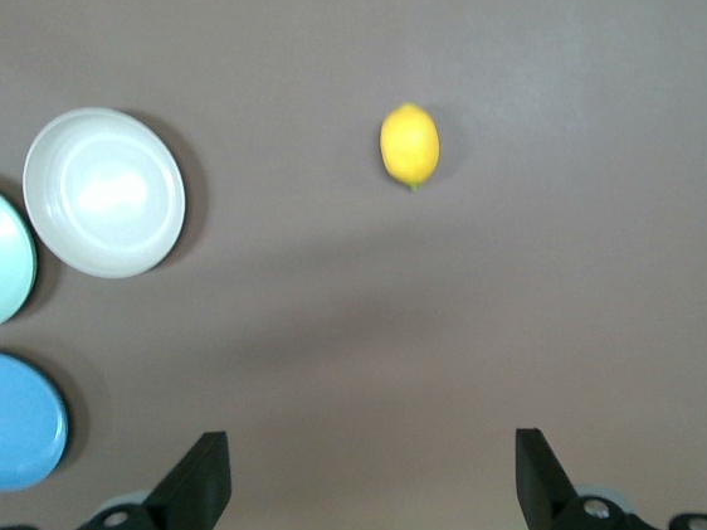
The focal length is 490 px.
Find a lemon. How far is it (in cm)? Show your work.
Position in the image: (409, 137)
Edge pixels: (409, 103), (409, 186)
Size in the image = 186 - 103 = 83 px
Physical size ~ 8.8 cm
Depth = focal length * physical size / size in the image = 490 * 8.8 / 83 = 52.0 cm
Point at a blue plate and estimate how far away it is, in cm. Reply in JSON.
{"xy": [32, 407], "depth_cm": 64.6}
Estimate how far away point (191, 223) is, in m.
0.600
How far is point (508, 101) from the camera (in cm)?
55.4
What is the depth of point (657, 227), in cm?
57.1
